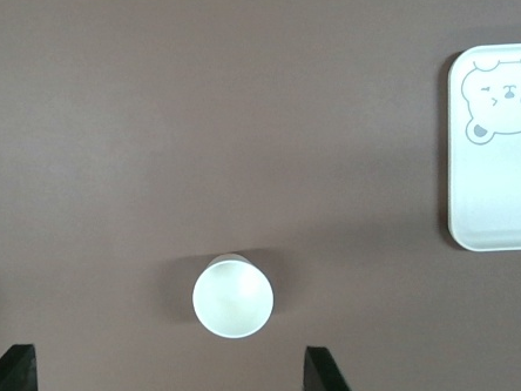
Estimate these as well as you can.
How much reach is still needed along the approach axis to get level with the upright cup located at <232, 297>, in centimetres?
28 centimetres

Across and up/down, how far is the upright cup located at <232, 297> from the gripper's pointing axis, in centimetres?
4 centimetres to the right and 6 centimetres down

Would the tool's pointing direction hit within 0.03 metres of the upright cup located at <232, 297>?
no

